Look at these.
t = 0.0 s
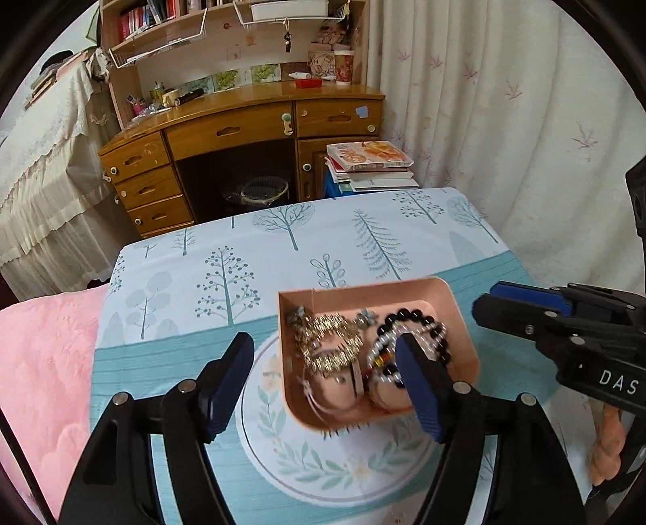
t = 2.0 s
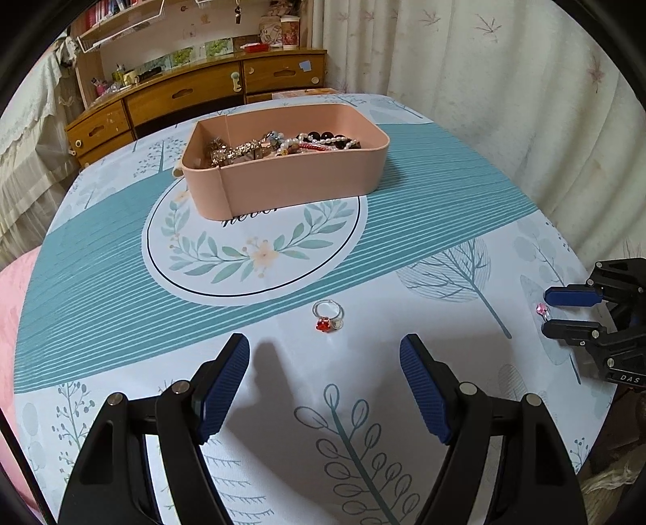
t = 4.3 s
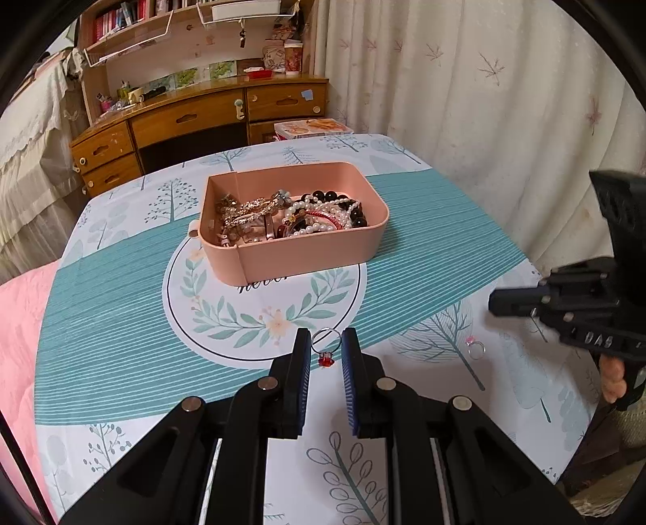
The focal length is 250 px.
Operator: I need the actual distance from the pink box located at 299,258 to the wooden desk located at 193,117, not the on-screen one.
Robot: approx 95.1 cm
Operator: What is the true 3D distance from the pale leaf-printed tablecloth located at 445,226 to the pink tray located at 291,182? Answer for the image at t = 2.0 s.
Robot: Around 13.3 cm, point to point.
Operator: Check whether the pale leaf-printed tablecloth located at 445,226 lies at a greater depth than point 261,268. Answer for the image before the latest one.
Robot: yes
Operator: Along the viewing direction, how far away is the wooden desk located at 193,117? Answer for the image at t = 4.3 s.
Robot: The depth is 75.1 cm.
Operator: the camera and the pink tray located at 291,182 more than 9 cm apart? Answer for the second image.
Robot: yes
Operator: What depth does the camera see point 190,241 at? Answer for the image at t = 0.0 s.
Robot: The camera is 34.8 cm from point 190,241.
